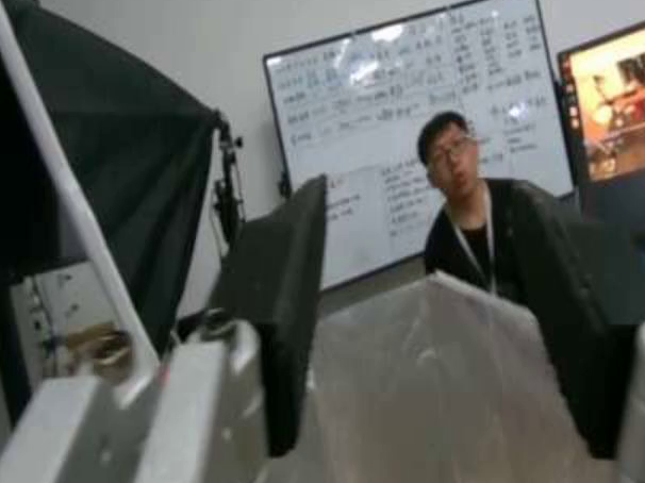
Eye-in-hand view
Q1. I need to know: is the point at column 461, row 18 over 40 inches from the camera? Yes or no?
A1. yes

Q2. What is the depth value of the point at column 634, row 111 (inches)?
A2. 40.7 inches

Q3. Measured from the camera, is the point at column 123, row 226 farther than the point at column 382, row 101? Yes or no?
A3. no

